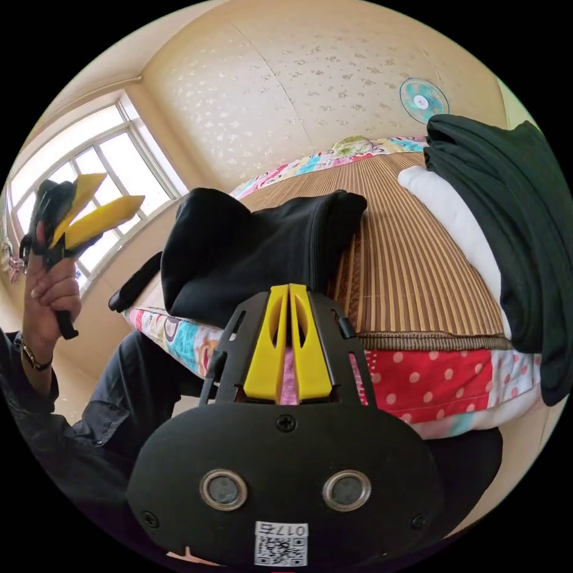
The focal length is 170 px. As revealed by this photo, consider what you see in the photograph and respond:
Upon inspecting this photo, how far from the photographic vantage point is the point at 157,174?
1.369 meters

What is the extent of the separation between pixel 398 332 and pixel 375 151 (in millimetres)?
979

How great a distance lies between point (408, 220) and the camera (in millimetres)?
197

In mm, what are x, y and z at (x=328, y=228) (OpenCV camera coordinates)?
(48, -68, 186)

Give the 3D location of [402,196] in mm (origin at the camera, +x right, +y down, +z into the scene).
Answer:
(223, -175, 253)

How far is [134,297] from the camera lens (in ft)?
1.901

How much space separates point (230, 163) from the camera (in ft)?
4.925

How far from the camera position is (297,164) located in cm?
110.9

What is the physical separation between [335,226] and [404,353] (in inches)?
6.33

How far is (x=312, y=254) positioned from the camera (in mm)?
158

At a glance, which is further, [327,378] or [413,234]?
[413,234]

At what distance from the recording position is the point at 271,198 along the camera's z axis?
0.607m

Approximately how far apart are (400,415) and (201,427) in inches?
4.87

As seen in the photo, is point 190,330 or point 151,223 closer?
point 190,330

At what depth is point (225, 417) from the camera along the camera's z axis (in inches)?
1.68

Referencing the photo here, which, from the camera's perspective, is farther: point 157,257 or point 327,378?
point 157,257

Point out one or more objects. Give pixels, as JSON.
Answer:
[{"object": "black long sleeve", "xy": [262, 245]}]

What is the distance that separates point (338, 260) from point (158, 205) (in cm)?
218.7
